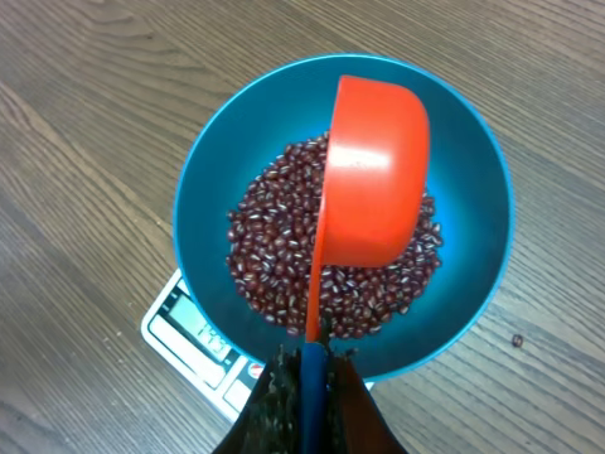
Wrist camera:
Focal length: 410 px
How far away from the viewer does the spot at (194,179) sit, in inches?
about 8.9in
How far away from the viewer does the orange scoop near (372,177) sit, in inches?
about 4.5in
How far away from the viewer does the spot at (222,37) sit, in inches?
about 14.1in
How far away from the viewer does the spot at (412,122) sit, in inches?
about 4.7in
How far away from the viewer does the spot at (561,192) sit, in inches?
about 11.0in
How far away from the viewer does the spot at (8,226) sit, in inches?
about 13.8in
